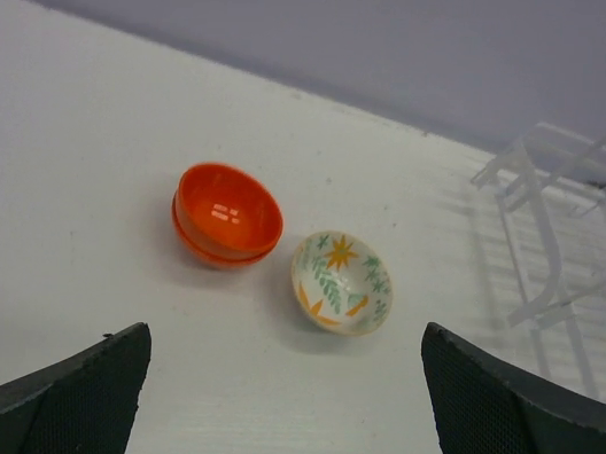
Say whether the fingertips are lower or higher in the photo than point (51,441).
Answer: Higher
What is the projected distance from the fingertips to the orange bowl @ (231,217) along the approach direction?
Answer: 29.2 centimeters
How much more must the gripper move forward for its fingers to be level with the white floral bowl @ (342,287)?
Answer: 26.3 centimeters
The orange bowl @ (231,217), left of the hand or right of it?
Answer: Left
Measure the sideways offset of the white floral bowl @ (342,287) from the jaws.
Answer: 5.3 centimeters to the right
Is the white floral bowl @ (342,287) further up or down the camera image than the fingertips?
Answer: Up
